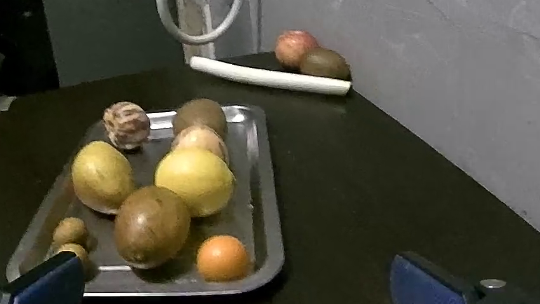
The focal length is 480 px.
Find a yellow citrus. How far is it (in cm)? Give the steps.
Pixel: (195, 180)
Endpoints: (168, 154), (227, 205)
Size in the image = √((227 − 168)² + (205 − 154)²) = 78 px
True size ≈ 6.2 cm
Depth = focal length × true size ÷ size in the image = 480 × 6.2 ÷ 78 = 38.2 cm
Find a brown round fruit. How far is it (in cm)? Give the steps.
Pixel: (151, 225)
Endpoints: (121, 257), (181, 197)
Size in the image = √((181 − 121)² + (257 − 197)²) = 85 px
True size ≈ 5.9 cm
Depth = focal length × true size ÷ size in the image = 480 × 5.9 ÷ 85 = 33.3 cm
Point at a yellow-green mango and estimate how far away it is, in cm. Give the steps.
Pixel: (102, 177)
Endpoints: (81, 203), (120, 152)
Size in the image = √((120 − 81)² + (203 − 152)²) = 64 px
True size ≈ 5.5 cm
Depth = focal length × true size ÷ size in the image = 480 × 5.5 ÷ 64 = 41.2 cm
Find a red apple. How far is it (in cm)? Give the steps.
Pixel: (294, 47)
Endpoints: (279, 61), (307, 32)
Size in the image = √((307 − 279)² + (61 − 32)²) = 40 px
True size ≈ 5.9 cm
Depth = focal length × true size ÷ size in the image = 480 × 5.9 ÷ 40 = 70.8 cm
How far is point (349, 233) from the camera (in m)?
0.357
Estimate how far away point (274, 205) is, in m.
0.373
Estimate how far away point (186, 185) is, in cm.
36.1
